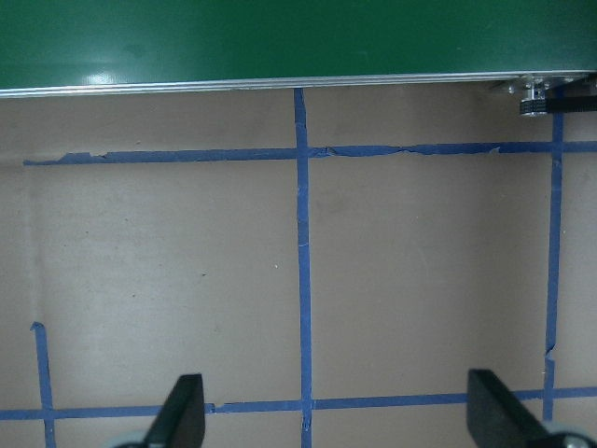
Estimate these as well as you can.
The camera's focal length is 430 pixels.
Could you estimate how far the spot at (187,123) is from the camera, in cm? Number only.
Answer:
39.2
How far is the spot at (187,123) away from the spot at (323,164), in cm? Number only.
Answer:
12.9
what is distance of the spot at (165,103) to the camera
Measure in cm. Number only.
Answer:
38.9
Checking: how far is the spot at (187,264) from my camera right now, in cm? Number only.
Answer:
40.7
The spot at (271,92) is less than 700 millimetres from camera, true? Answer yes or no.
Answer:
Yes.
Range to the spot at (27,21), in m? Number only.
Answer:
0.314
